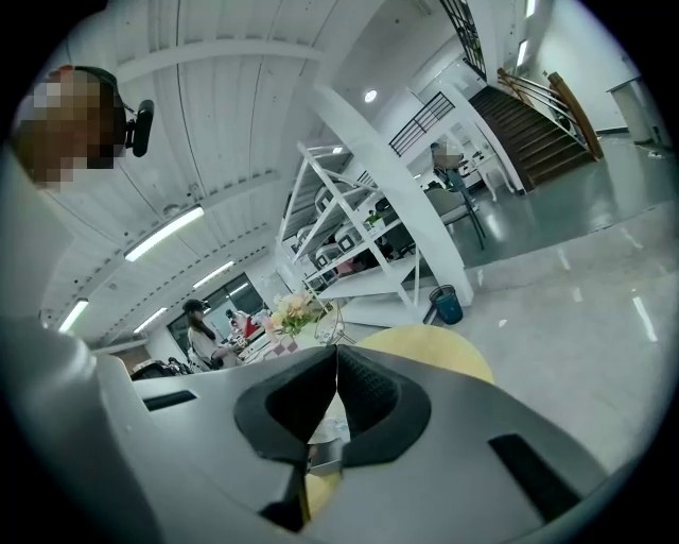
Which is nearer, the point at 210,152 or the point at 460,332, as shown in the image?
the point at 460,332

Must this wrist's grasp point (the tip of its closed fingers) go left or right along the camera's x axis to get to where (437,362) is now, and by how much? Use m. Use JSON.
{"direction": "right", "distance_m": 0.249}

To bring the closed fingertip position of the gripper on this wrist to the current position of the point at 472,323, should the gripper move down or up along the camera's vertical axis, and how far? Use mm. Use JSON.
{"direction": "down", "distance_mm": 391}

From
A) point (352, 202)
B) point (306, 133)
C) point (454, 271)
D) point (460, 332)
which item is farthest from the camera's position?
point (306, 133)

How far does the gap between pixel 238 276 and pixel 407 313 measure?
511.1 cm

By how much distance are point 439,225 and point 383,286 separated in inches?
29.34

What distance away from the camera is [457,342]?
0.339 meters

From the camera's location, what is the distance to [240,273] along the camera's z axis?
4740 millimetres

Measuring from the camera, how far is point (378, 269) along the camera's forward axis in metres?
1.979

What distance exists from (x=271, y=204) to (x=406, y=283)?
321.2 cm

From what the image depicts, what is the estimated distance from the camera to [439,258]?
50.74 inches

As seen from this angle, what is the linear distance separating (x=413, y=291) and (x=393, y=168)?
1377 millimetres

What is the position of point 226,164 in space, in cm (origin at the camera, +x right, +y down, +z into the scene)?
(-147.2, -137.0, 161.1)

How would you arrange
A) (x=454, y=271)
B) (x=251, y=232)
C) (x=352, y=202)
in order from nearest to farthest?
(x=454, y=271), (x=352, y=202), (x=251, y=232)

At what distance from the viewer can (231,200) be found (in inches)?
81.09

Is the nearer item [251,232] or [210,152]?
[210,152]

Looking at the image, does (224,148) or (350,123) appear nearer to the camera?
(350,123)

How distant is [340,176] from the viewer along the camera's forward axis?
1.204 m

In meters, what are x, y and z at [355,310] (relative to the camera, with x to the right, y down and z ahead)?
(0.250, 0.643, 2.469)

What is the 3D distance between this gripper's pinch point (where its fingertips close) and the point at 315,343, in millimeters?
469

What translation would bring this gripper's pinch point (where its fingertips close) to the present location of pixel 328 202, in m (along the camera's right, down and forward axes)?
(-0.102, -0.684, 1.335)

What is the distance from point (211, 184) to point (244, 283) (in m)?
3.676

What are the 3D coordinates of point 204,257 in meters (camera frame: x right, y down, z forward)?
(-3.223, -0.286, 3.158)

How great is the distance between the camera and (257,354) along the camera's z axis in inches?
47.10

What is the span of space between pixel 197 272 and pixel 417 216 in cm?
477.1

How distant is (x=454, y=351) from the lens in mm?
323

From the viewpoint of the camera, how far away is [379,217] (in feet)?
4.596
